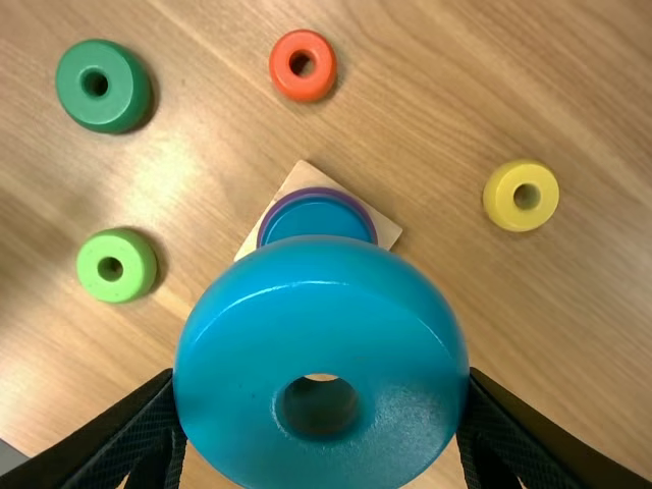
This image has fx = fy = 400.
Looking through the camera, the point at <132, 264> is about 27 centimeters away.
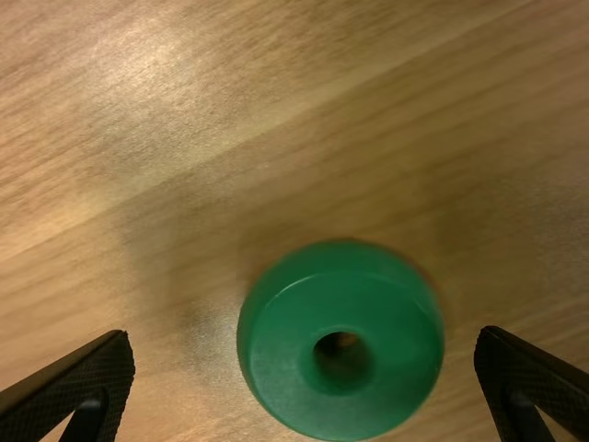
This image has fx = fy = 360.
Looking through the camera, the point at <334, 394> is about 10 centimeters away.
